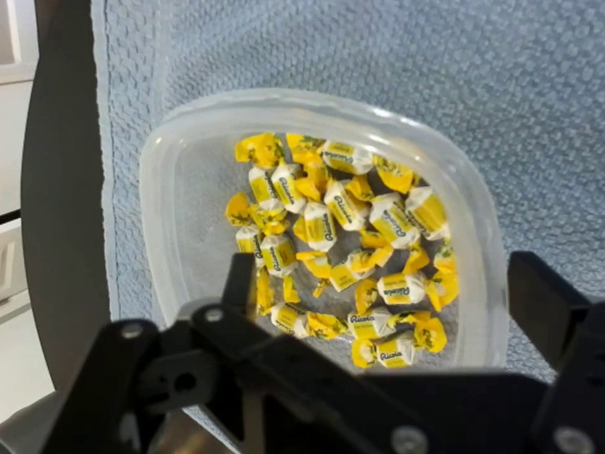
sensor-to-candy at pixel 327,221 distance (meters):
0.226
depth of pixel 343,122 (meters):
0.198
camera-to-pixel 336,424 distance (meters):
0.074
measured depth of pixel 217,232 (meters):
0.288
